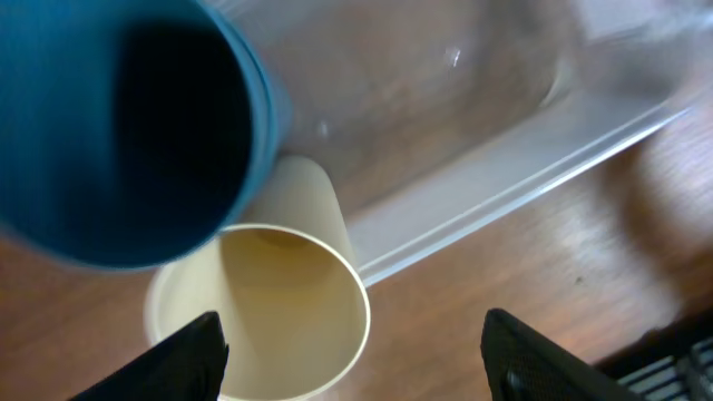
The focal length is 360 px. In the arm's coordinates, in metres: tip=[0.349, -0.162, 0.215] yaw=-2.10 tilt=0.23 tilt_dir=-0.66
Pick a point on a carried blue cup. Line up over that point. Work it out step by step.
Carried blue cup: pixel (107, 128)
Spot straight below the gripper: (348, 180)
Offset right in the picture ≈ -0.098 m
Offset up in the picture ≈ 0.049 m
Picture right, in the arm's axes = (cos(yaw), sin(yaw)) = (cos(-2.10), sin(-2.10)) = (-0.505, -0.863)
Picture up, in the arm's axes = (-sin(yaw), cos(yaw)) = (0.863, -0.505)
Move = offset right * picture right + offset up * picture up = -0.098 * (-0.505, -0.863) + 0.049 * (0.863, -0.505) = (0.092, 0.060) m
Goal = tip + move = (0.349, -0.162) + (0.092, 0.060) = (0.441, -0.102) m
Length of the move = sqrt(0.092^2 + 0.060^2) = 0.110 m
Lined up already (within 0.02 m)? 0.110 >= 0.02, so no
